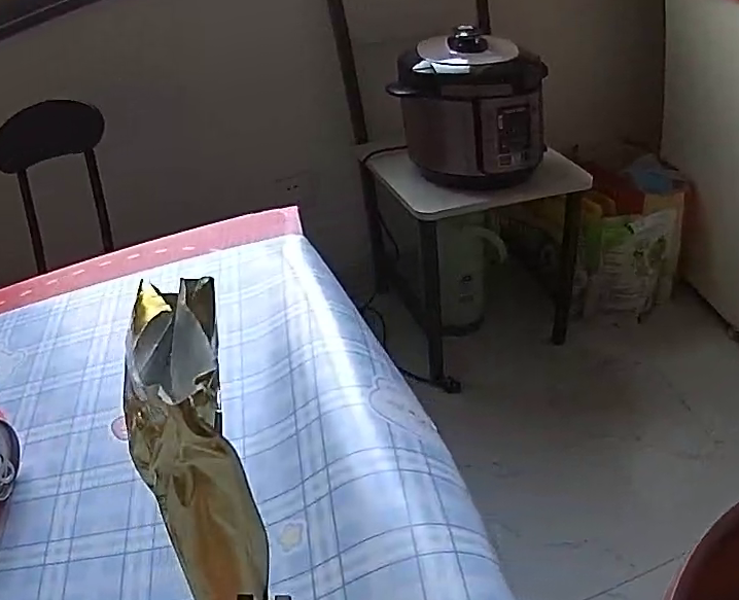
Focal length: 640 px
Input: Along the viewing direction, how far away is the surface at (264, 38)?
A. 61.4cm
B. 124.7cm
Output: B
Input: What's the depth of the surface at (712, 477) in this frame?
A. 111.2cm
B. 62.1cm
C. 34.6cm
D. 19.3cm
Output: A
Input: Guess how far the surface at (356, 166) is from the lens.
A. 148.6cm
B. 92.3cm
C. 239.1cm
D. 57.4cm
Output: A
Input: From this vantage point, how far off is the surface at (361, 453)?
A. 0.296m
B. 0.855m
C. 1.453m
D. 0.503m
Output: A
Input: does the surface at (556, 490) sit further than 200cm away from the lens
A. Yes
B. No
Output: B
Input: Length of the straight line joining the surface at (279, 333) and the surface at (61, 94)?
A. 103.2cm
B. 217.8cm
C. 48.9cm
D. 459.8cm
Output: A
